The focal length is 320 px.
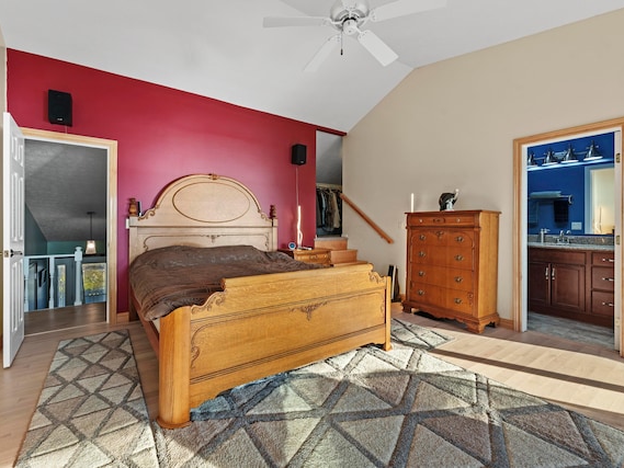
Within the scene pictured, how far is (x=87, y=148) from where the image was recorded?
14.0ft

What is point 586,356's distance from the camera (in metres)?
2.78

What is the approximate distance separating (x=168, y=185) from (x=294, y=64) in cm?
212

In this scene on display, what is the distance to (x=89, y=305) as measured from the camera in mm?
4114

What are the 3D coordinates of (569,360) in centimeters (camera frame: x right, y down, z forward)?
(207, 102, 270)

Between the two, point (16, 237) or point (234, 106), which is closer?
point (16, 237)

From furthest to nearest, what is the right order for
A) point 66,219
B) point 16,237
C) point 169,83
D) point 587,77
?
point 66,219, point 169,83, point 587,77, point 16,237

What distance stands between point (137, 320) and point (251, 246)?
1.57 meters

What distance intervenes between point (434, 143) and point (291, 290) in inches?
121

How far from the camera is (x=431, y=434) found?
166 cm

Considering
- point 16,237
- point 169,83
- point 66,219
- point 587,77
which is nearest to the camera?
point 16,237

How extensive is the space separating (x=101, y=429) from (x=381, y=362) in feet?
6.04

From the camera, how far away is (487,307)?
3.46 m

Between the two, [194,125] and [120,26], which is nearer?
[120,26]

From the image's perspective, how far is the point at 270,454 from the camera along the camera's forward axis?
4.83ft

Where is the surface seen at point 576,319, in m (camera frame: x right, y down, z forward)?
(3.01, 0.98, 3.83)

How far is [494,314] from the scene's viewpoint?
11.7 feet

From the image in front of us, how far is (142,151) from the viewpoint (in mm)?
3619

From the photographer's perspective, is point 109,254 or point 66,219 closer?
point 109,254

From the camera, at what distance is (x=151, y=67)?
345 cm

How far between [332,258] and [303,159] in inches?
61.3

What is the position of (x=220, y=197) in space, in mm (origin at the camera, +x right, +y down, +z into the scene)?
(-1190, -470, 4108)

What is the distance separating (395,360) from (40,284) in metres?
5.38
